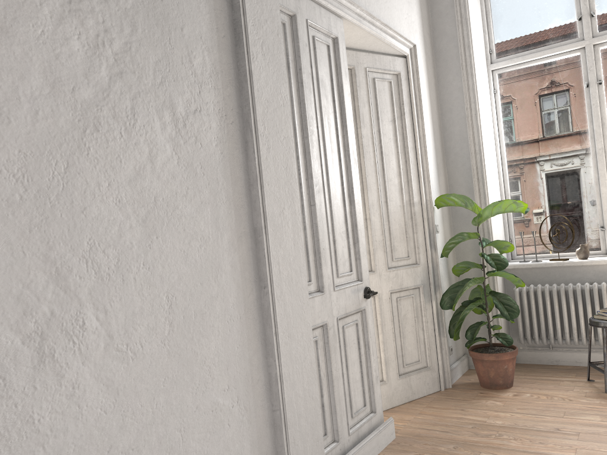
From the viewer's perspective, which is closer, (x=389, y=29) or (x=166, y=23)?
(x=166, y=23)

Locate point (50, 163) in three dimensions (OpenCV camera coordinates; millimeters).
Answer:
(-801, -218, 1662)

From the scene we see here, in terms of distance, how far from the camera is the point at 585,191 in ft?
15.8

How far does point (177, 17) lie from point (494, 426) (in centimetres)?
314

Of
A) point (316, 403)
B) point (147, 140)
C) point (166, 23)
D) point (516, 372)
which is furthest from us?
point (516, 372)

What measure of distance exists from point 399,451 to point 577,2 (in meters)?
4.20

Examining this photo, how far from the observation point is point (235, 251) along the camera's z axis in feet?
7.76

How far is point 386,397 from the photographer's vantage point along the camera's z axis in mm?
4056

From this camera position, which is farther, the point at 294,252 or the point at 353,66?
the point at 353,66

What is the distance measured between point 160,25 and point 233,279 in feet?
3.61

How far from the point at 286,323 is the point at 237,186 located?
73 centimetres

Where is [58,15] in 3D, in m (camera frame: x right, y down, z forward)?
(-0.81, -0.71, 1.73)

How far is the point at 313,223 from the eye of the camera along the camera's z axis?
2999mm

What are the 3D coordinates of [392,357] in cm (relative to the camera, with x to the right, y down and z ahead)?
(69, 98, 411)

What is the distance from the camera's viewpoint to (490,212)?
171 inches

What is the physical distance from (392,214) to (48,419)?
3.12 metres

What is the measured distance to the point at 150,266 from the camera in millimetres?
1960

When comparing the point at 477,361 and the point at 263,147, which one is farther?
the point at 477,361

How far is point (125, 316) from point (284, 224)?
1059mm

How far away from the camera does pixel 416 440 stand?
3.42 metres

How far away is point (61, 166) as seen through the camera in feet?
5.56

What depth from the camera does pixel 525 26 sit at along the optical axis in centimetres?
503

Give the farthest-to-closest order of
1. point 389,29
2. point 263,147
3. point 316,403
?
point 389,29
point 316,403
point 263,147
